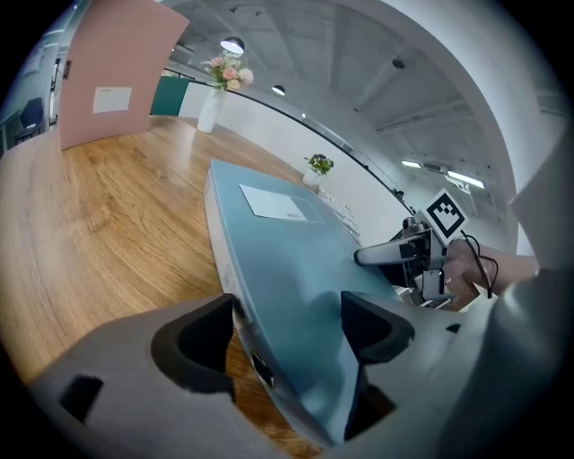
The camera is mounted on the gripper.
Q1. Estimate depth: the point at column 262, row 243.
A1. roughly 11 centimetres

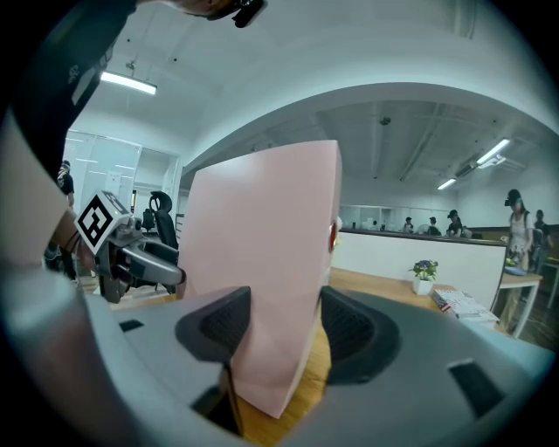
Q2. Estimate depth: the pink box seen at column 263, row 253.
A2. roughly 10 centimetres

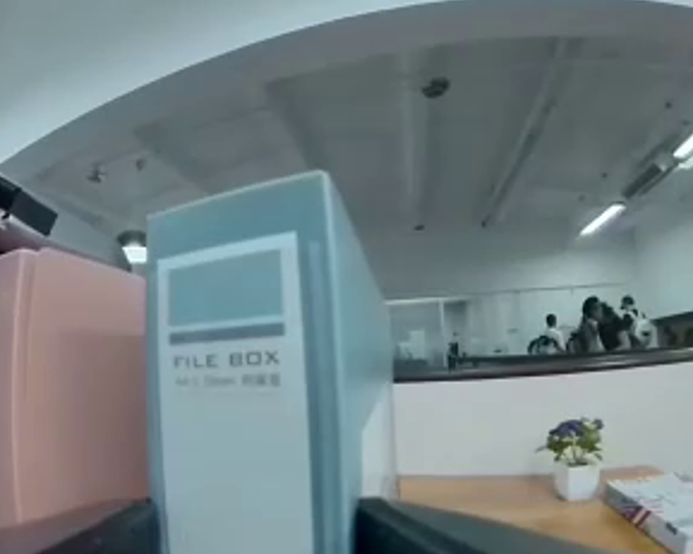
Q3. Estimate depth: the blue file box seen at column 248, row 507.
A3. roughly 7 centimetres

